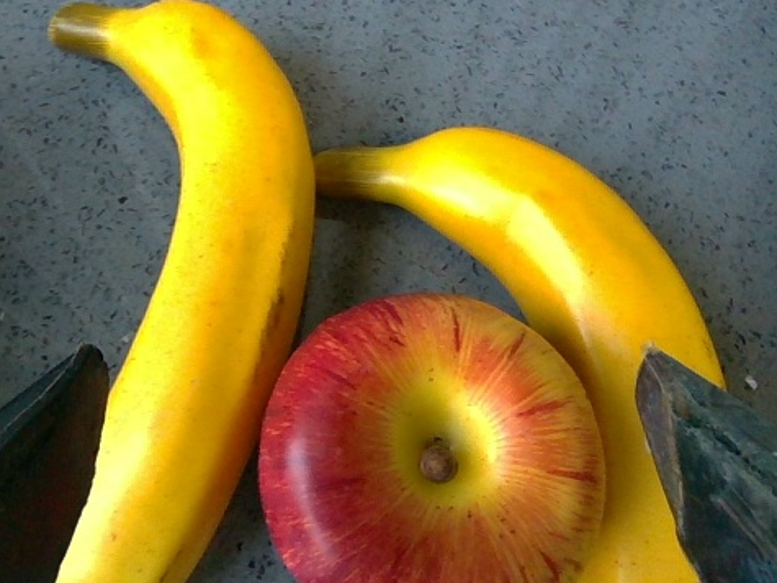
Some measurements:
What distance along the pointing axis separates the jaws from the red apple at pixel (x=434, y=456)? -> 0.8 centimetres
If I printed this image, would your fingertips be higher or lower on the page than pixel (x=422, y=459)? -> higher
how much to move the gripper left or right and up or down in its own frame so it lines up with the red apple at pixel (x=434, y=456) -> 1.5 centimetres right / 2.9 centimetres down
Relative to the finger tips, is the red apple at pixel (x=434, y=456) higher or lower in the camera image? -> lower
